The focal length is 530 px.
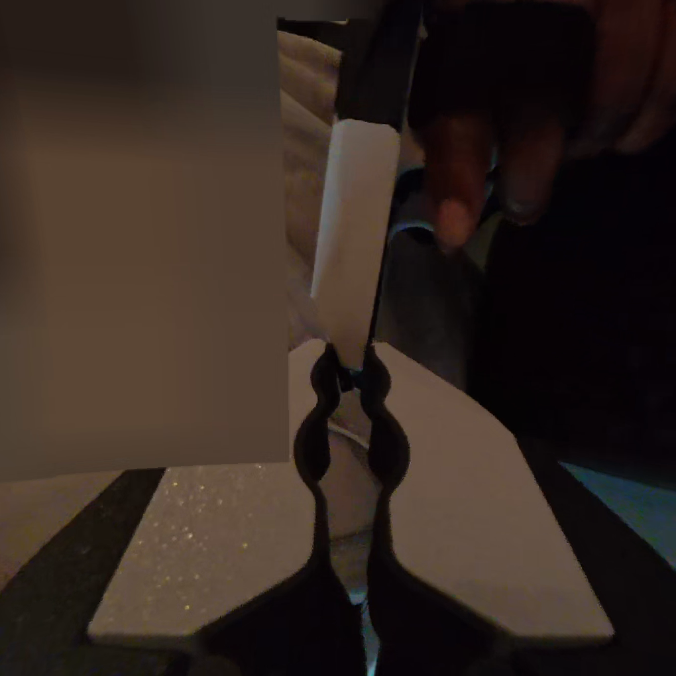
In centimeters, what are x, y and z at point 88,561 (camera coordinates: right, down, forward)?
(-3.3, 3.1, 7.1)

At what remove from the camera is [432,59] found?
13.0 centimetres

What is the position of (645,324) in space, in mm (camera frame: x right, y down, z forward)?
(98, -3, 166)

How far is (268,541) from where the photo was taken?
0.073 metres

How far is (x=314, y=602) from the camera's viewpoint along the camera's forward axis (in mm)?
69

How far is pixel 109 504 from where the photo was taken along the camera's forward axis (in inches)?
3.14

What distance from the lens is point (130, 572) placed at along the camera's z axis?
0.226 feet

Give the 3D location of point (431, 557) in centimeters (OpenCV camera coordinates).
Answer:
(1.3, 3.0, 7.0)

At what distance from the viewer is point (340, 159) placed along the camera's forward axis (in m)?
0.122

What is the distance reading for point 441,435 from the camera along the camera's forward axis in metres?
0.092

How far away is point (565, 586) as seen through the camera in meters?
0.065

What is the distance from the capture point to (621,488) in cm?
17.9
